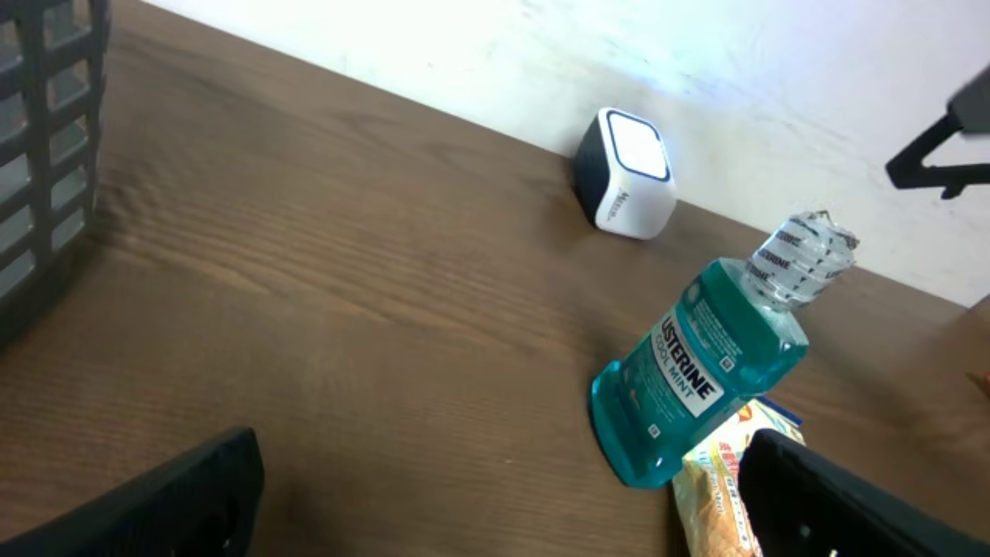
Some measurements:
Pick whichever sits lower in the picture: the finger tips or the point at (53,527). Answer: the point at (53,527)
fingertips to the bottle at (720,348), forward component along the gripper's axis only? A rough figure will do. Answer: approx. 5 inches
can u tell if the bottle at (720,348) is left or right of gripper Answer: right
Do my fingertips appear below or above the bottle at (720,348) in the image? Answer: below
